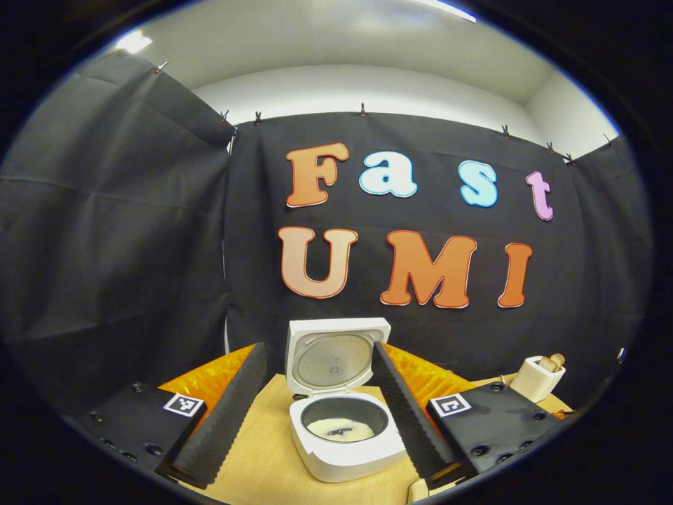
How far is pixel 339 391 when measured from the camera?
1.543 ft

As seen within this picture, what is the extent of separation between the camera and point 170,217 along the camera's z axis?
0.64m

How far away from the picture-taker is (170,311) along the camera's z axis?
62.0 cm

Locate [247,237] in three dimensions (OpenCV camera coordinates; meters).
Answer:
(-0.405, -0.080, 0.968)

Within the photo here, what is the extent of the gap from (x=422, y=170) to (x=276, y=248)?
0.74m

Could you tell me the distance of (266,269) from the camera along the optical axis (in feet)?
3.17

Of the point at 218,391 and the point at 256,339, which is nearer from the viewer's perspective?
the point at 218,391

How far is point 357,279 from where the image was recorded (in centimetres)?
84.7

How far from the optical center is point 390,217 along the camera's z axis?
0.84 metres

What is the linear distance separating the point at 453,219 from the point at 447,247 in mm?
131

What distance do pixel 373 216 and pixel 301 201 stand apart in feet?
1.02

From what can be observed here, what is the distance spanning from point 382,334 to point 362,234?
48.2cm

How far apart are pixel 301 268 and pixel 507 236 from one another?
35.47 inches

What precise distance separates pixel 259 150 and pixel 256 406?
126.5 centimetres

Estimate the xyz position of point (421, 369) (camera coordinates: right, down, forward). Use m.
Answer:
(0.050, 0.074, 0.105)

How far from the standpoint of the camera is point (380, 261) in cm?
83.4

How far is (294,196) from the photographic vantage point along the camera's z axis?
92.5 centimetres

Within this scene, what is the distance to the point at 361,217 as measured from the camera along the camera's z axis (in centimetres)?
86.3

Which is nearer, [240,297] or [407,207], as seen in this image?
[407,207]

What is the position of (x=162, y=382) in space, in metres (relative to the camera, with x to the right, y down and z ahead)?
(-0.614, 0.539, 0.488)

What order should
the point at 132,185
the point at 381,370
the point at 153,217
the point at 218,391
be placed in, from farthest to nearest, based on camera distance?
1. the point at 153,217
2. the point at 132,185
3. the point at 381,370
4. the point at 218,391

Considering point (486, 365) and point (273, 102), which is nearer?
point (486, 365)

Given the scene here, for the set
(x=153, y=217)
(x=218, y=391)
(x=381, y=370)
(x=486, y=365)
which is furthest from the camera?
(x=486, y=365)
